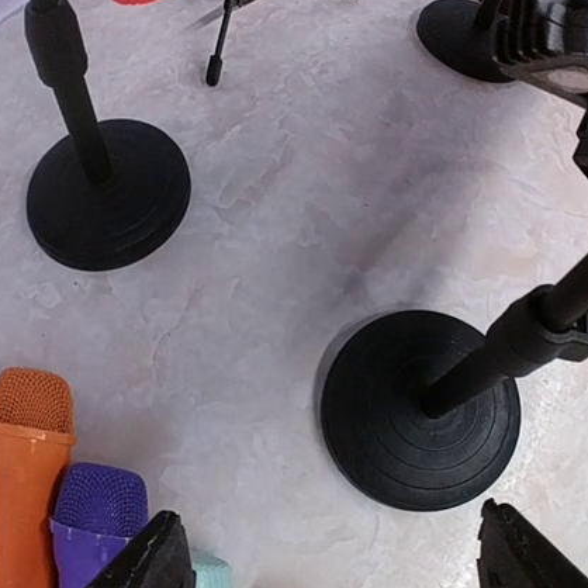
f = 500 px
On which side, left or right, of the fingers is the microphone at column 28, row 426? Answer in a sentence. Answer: That's left.
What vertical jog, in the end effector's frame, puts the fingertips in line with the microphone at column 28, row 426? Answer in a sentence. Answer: Shift 54 millimeters down.
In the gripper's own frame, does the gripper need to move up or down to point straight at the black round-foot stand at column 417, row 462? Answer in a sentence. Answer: The gripper should go down.
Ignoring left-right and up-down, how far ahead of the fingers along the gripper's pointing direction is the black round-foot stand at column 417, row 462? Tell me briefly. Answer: The black round-foot stand at column 417, row 462: 120 millimeters.
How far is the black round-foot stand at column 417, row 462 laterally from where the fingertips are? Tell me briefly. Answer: Close to 46 millimeters to the right.
